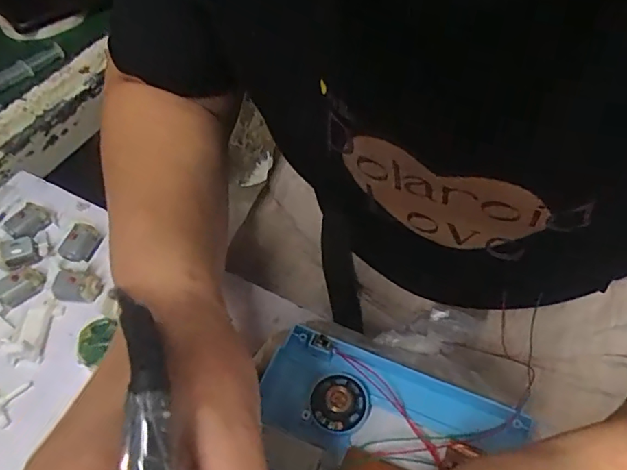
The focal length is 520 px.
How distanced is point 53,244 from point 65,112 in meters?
0.148

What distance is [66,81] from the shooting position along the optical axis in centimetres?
48.0

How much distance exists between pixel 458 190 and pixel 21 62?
0.469 m

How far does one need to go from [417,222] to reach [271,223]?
212 millimetres

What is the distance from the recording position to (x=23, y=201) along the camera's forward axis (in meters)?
0.418

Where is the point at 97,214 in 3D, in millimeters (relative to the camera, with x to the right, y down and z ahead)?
(-167, -16, 403)

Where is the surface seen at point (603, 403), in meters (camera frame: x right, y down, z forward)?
(0.232, 0.135, 0.410)

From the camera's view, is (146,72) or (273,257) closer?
(146,72)

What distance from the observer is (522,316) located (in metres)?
0.377

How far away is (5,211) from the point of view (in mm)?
407

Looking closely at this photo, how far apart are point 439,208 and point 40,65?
0.441 m

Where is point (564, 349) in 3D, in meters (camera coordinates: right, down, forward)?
(0.194, 0.088, 0.396)

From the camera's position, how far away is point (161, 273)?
0.693 ft

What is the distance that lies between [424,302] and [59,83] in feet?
1.247

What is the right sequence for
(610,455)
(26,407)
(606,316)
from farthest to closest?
(606,316), (26,407), (610,455)

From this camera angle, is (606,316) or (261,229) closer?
(606,316)

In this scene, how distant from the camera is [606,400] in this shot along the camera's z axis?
41.1 centimetres

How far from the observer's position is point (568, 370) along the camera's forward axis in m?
0.410

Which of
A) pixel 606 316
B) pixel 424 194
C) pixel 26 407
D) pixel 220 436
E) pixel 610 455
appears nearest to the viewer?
pixel 220 436

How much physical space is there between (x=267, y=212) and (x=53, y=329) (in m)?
0.212

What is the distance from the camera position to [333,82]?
1.255ft

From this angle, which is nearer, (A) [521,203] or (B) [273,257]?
(A) [521,203]

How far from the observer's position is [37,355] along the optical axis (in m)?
0.329
